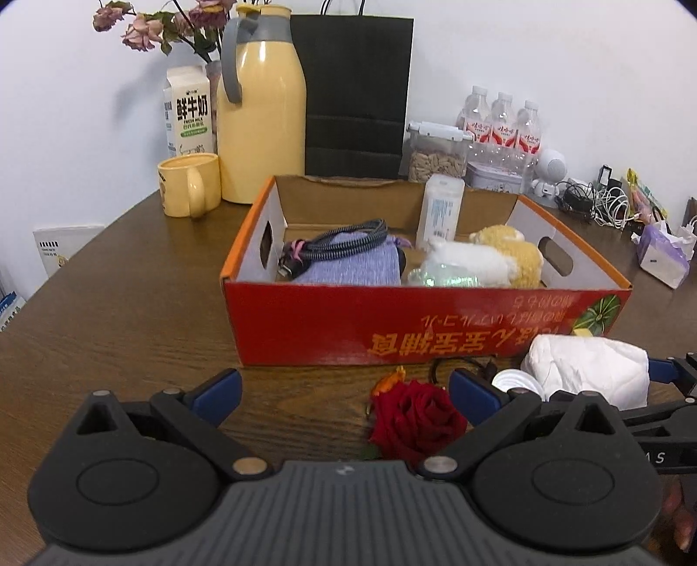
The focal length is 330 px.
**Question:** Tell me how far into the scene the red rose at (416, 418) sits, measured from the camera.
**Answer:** 152mm

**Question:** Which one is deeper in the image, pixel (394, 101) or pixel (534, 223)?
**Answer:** Pixel (394, 101)

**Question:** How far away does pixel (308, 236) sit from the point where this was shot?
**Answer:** 381mm

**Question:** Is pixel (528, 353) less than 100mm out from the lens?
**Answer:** No

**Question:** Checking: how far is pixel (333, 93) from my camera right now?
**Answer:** 496mm

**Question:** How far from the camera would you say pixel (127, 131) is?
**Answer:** 608mm

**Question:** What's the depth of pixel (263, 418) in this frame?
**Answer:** 183mm

